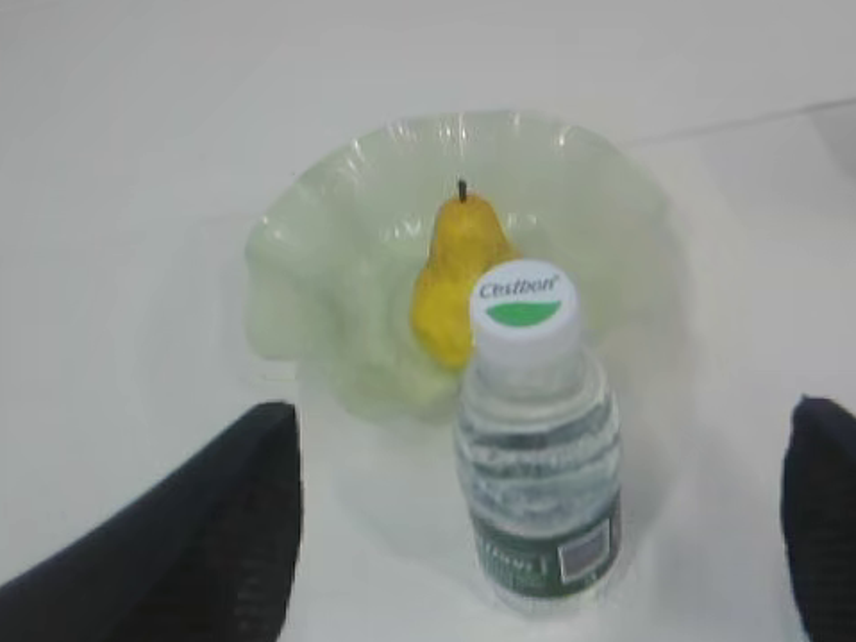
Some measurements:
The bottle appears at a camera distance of 28 centimetres.
